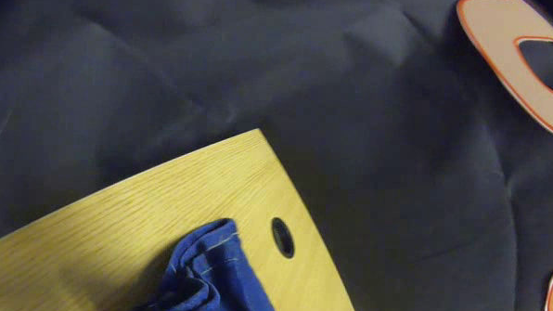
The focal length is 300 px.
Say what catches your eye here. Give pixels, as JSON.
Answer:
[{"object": "jeans", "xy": [192, 310]}]

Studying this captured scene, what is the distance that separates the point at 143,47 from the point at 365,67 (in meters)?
0.318

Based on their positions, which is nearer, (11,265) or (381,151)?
(11,265)

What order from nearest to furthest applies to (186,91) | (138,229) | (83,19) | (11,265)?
(11,265), (138,229), (83,19), (186,91)

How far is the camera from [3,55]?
0.291m

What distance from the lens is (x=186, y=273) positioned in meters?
0.166

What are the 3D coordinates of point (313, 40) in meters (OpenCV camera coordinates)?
(0.066, -0.199, 0.421)

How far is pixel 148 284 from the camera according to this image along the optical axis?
0.502ft

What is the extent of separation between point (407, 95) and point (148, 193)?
1.238ft

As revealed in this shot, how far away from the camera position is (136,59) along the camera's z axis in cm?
39.5

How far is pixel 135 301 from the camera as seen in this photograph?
13.7 centimetres

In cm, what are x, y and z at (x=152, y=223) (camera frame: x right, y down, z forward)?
(-8.6, 5.2, 18.9)

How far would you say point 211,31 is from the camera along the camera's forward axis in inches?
15.82

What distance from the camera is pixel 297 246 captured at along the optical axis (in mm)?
380

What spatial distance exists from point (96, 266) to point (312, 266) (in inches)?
12.74

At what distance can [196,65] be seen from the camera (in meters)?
0.430

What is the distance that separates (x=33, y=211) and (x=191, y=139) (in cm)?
40.5

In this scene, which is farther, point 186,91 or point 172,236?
point 186,91
